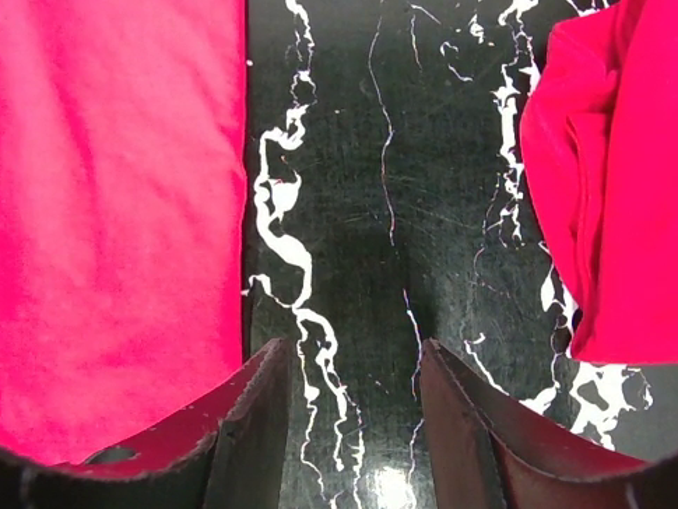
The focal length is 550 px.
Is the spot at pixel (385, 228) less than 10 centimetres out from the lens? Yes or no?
no
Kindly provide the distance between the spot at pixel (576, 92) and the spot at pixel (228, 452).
22.5 centimetres
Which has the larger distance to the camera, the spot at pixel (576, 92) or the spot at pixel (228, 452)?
the spot at pixel (576, 92)
